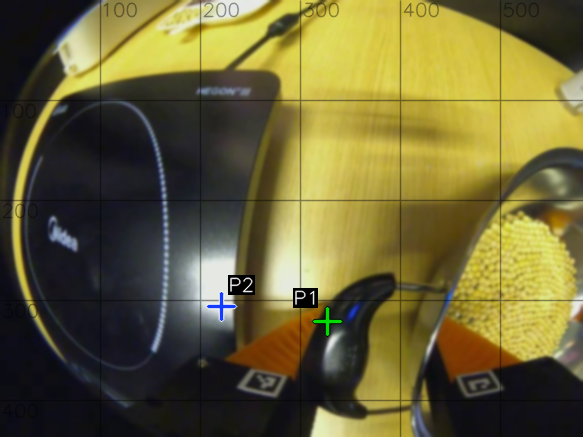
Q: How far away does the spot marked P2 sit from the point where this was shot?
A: 10.9cm.
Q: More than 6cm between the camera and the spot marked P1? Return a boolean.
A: True
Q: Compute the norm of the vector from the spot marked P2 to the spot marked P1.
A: 4.9cm.
